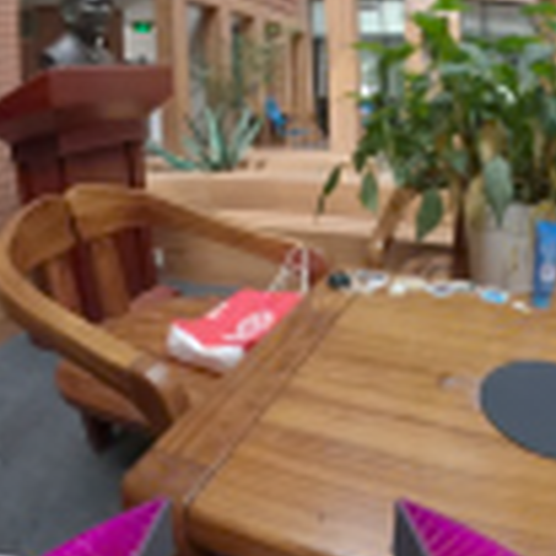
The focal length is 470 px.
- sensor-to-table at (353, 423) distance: 51.0 centimetres.
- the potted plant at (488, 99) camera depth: 107.9 centimetres.
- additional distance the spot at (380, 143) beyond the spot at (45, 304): 57.6 centimetres.
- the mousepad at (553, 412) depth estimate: 49.2 centimetres.
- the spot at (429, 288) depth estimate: 86.1 centimetres.
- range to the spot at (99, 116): 156.7 centimetres.
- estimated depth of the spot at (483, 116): 108.8 centimetres.
